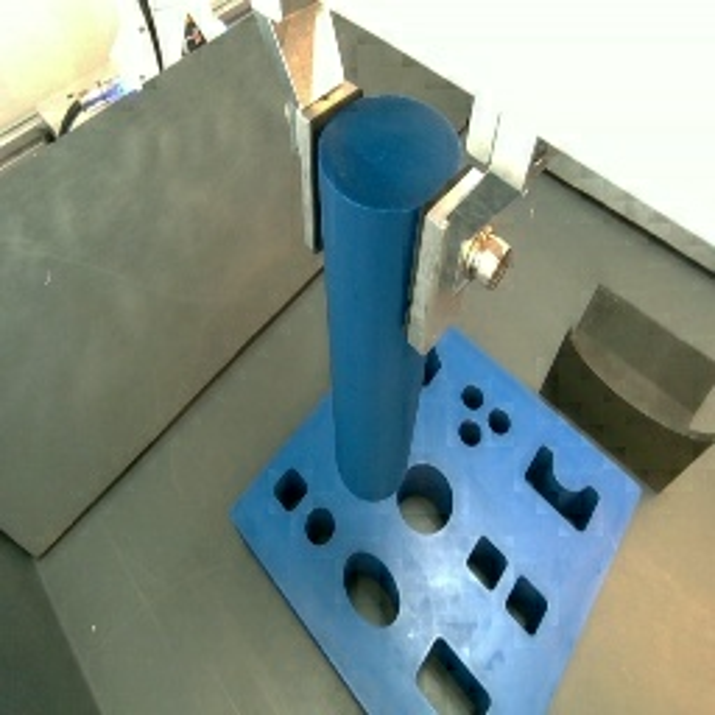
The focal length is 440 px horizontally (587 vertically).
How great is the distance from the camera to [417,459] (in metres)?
0.355

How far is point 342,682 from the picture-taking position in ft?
1.084

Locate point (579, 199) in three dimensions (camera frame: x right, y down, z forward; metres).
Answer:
(0.297, -0.156, 0.559)

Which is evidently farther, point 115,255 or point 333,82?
point 115,255

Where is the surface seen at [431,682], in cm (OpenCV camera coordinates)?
(6.2, 18.1, 32.4)

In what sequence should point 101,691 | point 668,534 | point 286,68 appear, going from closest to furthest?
point 286,68 → point 101,691 → point 668,534

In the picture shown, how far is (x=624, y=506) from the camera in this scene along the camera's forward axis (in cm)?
33.2

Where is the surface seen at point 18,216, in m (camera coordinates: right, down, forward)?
(-0.272, -0.089, 0.356)

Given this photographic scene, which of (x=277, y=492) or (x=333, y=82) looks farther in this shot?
(x=277, y=492)

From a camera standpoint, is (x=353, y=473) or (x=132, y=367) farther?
(x=132, y=367)

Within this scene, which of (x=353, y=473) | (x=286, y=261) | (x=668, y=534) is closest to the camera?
(x=353, y=473)

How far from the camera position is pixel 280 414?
0.437 meters

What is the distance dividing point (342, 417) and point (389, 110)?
0.094 meters

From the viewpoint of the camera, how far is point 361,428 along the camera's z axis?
181mm

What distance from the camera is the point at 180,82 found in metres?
0.422

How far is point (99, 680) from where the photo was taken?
0.338 m

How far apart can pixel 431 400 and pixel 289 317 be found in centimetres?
19.0

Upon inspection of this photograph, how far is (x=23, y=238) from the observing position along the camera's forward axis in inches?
14.10

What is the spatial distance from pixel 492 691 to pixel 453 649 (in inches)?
1.17

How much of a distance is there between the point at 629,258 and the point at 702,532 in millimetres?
246

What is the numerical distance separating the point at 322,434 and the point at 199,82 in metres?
0.290

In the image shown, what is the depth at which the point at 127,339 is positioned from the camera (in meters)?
0.404

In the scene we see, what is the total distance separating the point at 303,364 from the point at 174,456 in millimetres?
143
